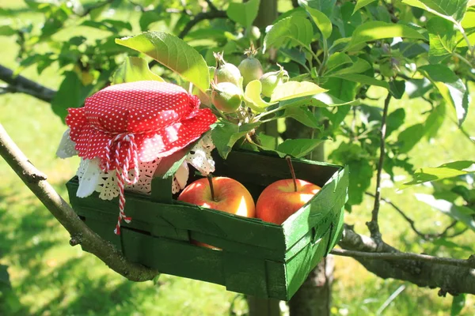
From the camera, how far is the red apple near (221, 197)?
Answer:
87.3 centimetres
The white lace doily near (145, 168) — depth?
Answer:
86.4 centimetres
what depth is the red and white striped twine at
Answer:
82.2 centimetres
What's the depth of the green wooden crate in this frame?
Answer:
81.2 centimetres
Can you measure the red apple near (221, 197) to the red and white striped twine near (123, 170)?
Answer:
10.4 centimetres
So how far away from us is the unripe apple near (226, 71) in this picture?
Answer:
82.9 centimetres
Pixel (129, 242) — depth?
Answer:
89.3 centimetres
